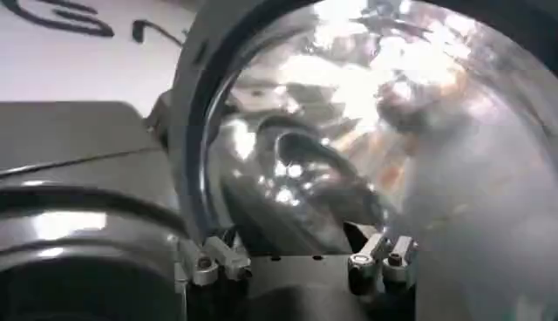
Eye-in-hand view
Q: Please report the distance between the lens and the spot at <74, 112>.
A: 51.8 cm
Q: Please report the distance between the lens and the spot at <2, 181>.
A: 37.1 cm
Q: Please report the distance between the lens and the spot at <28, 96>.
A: 135.0 cm
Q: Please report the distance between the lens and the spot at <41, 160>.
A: 42.2 cm
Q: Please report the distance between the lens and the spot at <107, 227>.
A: 41.4 cm
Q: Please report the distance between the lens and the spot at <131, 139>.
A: 56.2 cm
